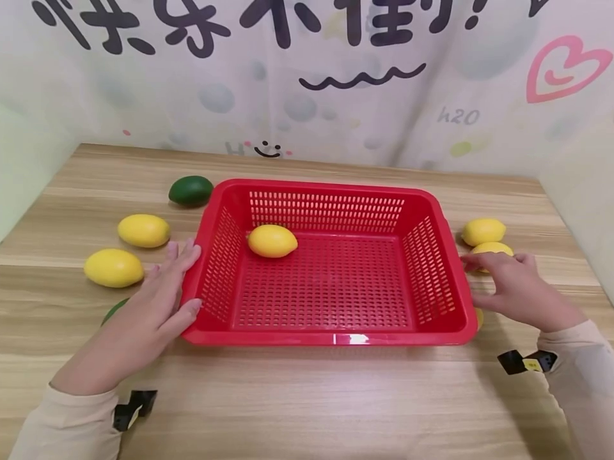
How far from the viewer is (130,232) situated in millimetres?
483

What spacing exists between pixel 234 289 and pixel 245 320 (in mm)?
54

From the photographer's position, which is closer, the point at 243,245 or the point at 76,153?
the point at 243,245

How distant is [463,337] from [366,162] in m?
0.44

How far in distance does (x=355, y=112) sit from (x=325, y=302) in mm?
370

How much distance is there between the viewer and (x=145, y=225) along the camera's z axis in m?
0.48

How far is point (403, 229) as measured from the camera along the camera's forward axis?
52.6 centimetres

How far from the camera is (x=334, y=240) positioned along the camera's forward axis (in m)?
0.54

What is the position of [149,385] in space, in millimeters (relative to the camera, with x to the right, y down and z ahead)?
(-194, 213, 395)

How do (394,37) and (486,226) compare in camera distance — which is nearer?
(394,37)

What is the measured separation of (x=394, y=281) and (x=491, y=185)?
372 mm

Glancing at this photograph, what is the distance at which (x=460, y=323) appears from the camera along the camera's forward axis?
1.186 ft

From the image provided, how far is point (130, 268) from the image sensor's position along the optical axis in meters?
0.45

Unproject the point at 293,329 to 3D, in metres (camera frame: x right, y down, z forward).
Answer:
(-0.019, 0.157, 0.440)

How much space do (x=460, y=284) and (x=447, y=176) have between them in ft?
1.23

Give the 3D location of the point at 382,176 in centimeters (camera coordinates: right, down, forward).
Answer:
(16.7, -13.2, 66.2)

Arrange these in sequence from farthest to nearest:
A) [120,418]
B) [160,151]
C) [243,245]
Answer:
[160,151]
[243,245]
[120,418]

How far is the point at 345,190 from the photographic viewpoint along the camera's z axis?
482mm

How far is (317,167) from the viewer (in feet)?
2.19

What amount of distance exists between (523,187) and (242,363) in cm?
68.9

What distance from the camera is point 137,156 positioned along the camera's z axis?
0.64 meters

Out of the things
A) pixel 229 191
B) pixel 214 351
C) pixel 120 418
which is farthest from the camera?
pixel 229 191
